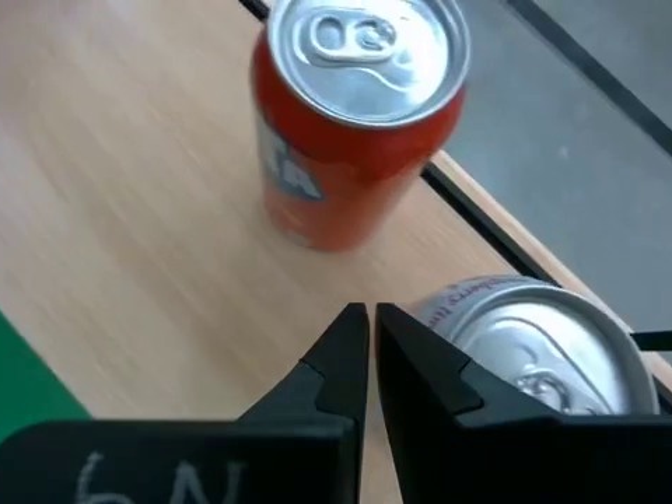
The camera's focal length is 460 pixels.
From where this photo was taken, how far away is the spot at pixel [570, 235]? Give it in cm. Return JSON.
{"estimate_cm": 120.2}
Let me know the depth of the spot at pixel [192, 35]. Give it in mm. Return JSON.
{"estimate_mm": 251}
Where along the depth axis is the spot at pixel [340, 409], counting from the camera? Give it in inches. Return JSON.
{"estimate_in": 2.4}
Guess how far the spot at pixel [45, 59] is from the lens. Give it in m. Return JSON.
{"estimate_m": 0.238}
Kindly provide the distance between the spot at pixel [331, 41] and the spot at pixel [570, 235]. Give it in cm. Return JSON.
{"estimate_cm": 124.8}
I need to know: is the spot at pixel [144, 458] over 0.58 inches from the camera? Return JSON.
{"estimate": true}
